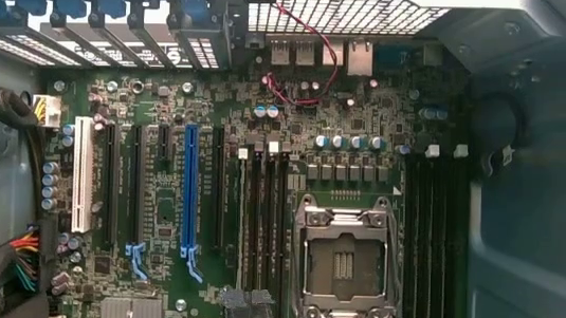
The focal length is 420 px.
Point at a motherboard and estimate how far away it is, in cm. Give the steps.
Location: (196, 187)
Edges: (46, 210), (463, 206)
Size in pixels = √((463 − 46)² + (210 − 206)²) = 417 px
Real size ≈ 31.6 cm
Distance from the camera = focal length × real size / size in pixels = 420 × 31.6 / 417 = 31.8 cm
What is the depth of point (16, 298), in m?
0.285
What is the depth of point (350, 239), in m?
0.309
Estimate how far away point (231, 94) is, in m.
0.319
